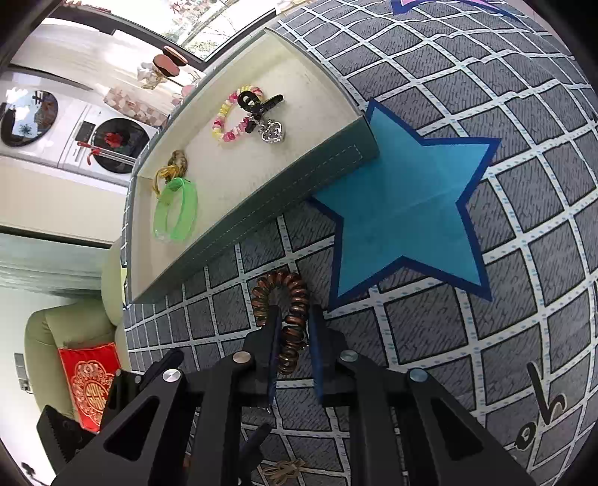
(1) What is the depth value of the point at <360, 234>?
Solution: 12.0 centimeters
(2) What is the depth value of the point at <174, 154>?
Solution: 25.1 centimeters
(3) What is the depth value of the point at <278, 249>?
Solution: 14.9 centimeters
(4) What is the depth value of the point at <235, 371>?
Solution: 7.0 centimeters
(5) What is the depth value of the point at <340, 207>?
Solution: 12.8 centimeters
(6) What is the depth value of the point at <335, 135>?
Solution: 9.5 centimeters
